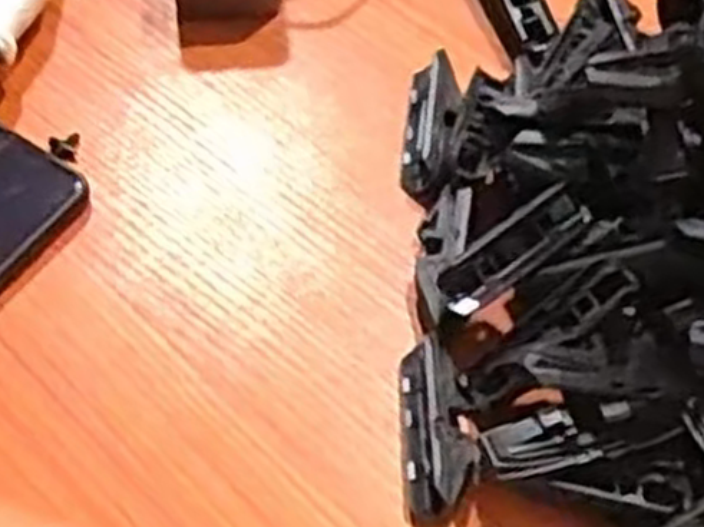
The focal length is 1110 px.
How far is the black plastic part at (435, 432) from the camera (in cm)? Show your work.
Edges: (429, 336), (444, 523)
Real size ≈ 7.0 cm
Size in pixels = sqrt((444 - 429)^2 + (523 - 336)^2) = 188 px
Distance = focal length * real size / size in pixels = 1110 * 7.0 / 188 = 41.3 cm
